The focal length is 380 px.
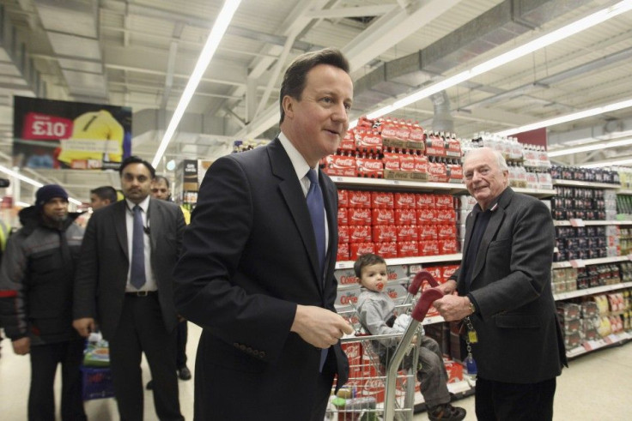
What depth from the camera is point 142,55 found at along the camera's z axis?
28.5ft

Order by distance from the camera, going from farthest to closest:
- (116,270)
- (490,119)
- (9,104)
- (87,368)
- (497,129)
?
(497,129) → (490,119) → (9,104) → (87,368) → (116,270)

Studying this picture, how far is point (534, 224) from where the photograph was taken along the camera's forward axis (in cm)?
204

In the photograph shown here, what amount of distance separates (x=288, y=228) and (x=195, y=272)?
28cm

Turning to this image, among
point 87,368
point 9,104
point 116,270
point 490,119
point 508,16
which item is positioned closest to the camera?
point 116,270

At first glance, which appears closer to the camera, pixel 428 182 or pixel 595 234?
pixel 428 182

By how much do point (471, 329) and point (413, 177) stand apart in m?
1.67

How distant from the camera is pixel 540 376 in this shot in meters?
2.03

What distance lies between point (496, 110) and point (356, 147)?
12281 mm

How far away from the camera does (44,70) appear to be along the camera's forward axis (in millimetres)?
9031

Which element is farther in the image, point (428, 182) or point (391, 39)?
point (391, 39)

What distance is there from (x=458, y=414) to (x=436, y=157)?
2351mm

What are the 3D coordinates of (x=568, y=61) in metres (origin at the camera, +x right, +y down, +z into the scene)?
(6.52, -3.86, 9.84)

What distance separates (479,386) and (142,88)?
11.6 m

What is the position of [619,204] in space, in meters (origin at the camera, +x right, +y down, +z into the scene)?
(4.63, -0.09, 5.80)

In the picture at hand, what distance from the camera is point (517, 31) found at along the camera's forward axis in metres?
5.42

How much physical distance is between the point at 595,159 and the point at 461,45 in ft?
53.2

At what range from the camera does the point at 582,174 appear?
5.14 metres

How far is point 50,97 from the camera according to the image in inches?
375

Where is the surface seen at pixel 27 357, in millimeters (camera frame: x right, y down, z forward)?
(-3822, 1959, 5047)

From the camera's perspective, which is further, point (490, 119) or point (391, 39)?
point (490, 119)

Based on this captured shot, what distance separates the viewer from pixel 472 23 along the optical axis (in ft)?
19.0

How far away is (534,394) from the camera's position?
2072 millimetres
